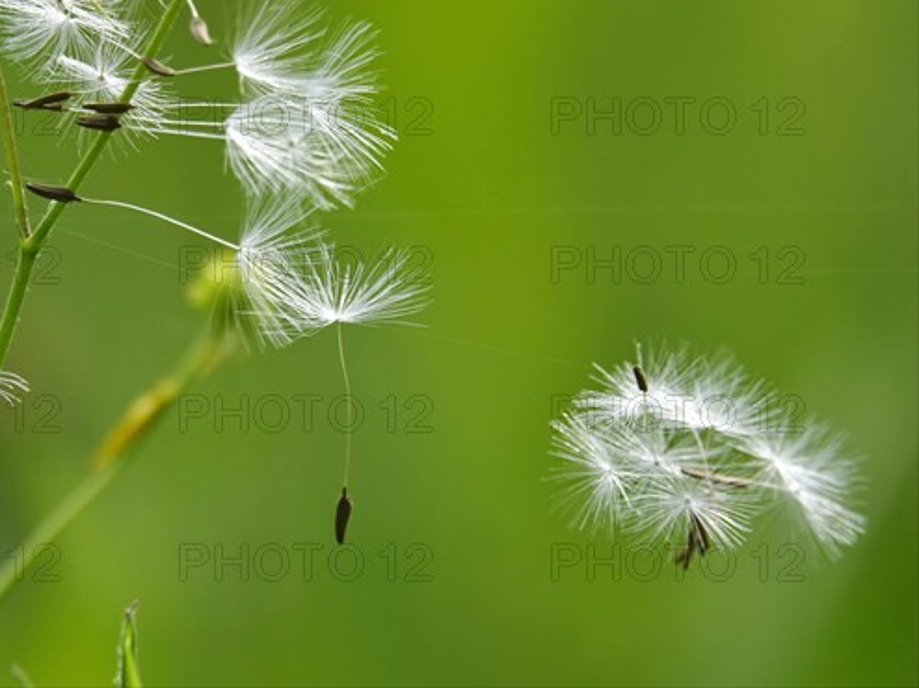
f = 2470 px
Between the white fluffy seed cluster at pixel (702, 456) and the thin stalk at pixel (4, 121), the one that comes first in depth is the thin stalk.
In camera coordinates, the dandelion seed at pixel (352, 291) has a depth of 18.6 centimetres.
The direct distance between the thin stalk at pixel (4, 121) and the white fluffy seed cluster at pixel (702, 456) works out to 6.3 centimetres.
